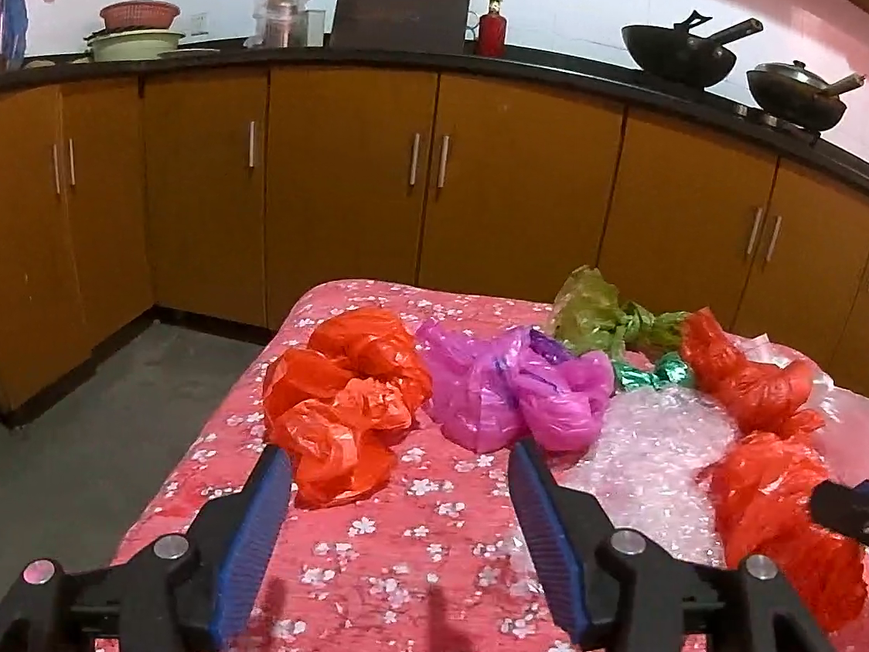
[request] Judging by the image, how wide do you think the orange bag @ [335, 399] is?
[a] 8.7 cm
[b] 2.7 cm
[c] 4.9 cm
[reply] a
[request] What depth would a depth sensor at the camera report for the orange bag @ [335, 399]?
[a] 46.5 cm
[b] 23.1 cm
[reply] b
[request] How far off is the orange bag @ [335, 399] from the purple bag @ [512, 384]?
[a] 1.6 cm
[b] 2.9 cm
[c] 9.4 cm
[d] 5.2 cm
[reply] c
